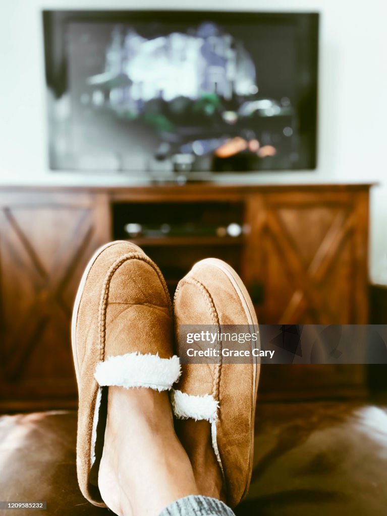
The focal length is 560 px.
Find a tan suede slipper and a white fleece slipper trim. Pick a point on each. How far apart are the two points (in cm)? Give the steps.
Tan suede slipper: pixel (116, 344), depth ≈ 54.4 cm
White fleece slipper trim: pixel (138, 371), depth ≈ 52.9 cm
Difference across the image ≈ 3.2 cm
Depth difference = 54.4 − 52.9 = 1.5 cm
Total distance = √(difference across the image² + depth difference²) = √(3.2² + 1.5²) = 3.5 cm
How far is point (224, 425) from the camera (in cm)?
53.9
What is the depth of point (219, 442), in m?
0.538
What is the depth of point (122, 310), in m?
0.566
